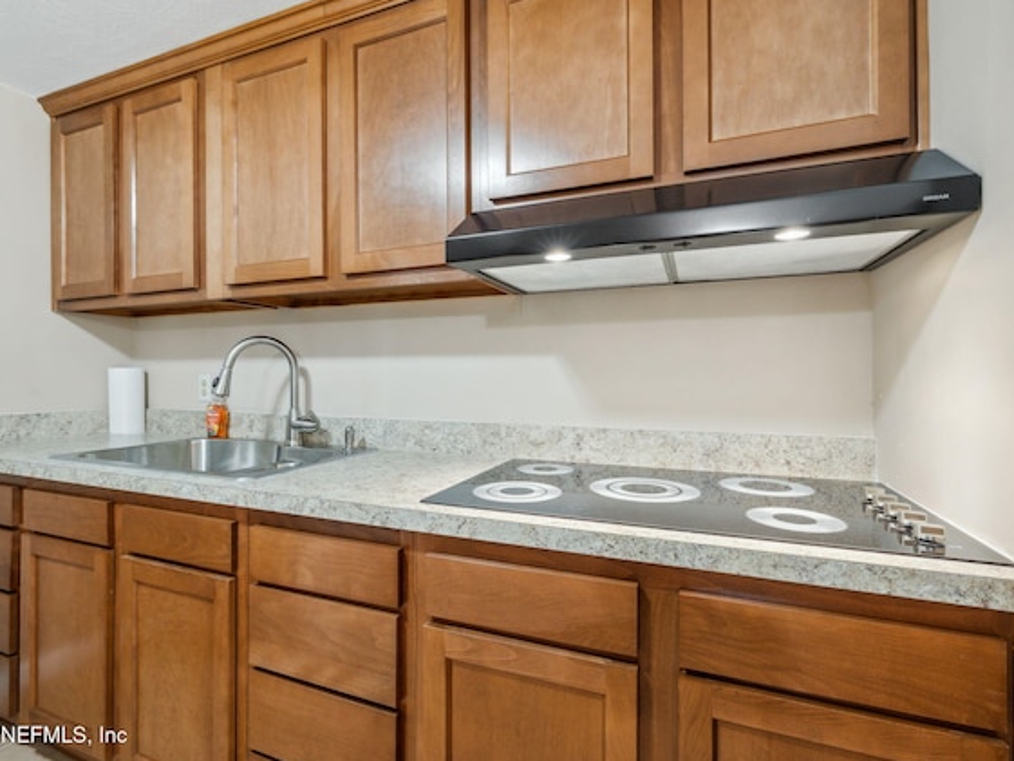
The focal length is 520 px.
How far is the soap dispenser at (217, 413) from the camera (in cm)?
199.4
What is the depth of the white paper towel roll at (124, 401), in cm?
217.2
